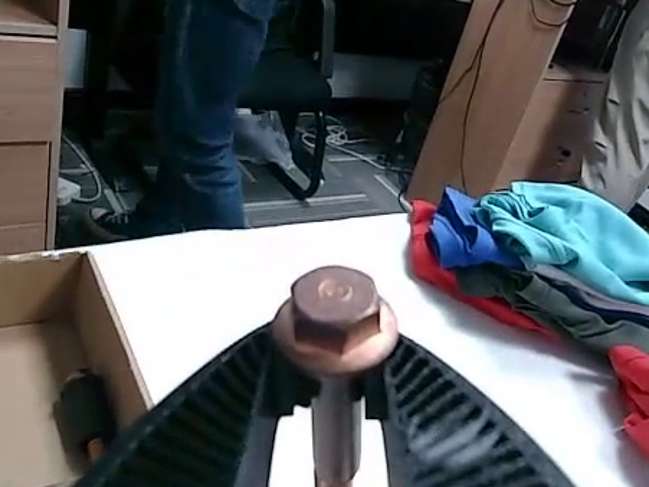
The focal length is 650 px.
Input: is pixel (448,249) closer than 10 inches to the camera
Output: No
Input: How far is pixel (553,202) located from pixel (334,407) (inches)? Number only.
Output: 20.4
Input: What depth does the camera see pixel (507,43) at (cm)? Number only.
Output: 190.1
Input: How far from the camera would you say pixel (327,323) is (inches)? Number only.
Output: 4.5
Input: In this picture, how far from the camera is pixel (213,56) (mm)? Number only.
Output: 1147
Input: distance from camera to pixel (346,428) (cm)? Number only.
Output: 13.2
